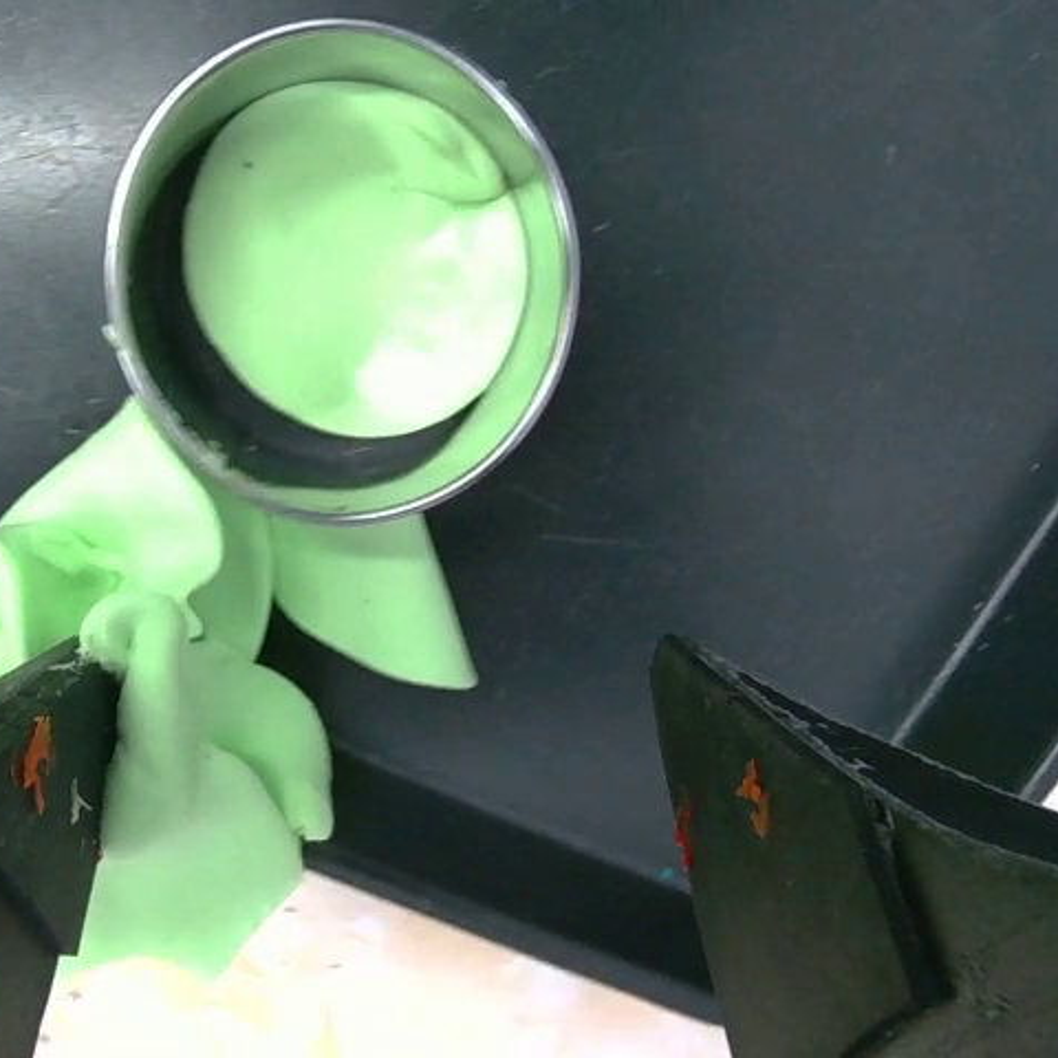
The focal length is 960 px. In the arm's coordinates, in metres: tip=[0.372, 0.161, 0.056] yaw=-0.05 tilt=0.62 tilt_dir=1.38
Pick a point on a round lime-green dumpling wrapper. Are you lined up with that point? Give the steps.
Round lime-green dumpling wrapper: pixel (351, 241)
Where the gripper would land if lowered vertically: (368, 599)
Gap right in the picture ≈ -0.003 m
Gap up in the picture ≈ 0.065 m
Picture right, in the arm's axes = (cos(yaw), sin(yaw)) = (cos(-0.05), sin(-0.05)) = (0.999, -0.050)
Picture up, in the arm's axes = (-sin(yaw), cos(yaw)) = (0.050, 0.999)
Move = gap right · picture right + gap up · picture up = -0.003 · (0.999, -0.050) + 0.065 · (0.050, 0.999) = (0.000, 0.065) m
New position = tip + move = (0.372, 0.161) + (0.000, 0.065) = (0.372, 0.226) m
Distance to move = √(0.000² + 0.065²) = 0.065 m
Lined up (within 0.02 m)? 0.065 ≥ 0.02, so no
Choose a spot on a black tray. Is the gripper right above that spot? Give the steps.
Black tray: pixel (948, 395)
Where the gripper would land if lowered vertically: (368, 599)
Gap right in the picture ≈ 0.114 m
Gap up in the picture ≈ 0.038 m
Picture right, in the arm's axes = (cos(yaw), sin(yaw)) = (cos(-0.05), sin(-0.05)) = (0.999, -0.050)
Picture up, in the arm's axes = (-sin(yaw), cos(yaw)) = (0.050, 0.999)
Move = gap right · picture right + gap up · picture up = 0.114 · (0.999, -0.050) + 0.038 · (0.050, 0.999) = (0.116, 0.032) m
New position = tip + move = (0.372, 0.161) + (0.116, 0.032) = (0.488, 0.193) m
Distance to move = √(0.116² + 0.032²) = 0.120 m
Lined up (within 0.02 m)? 0.120 ≥ 0.02, so no
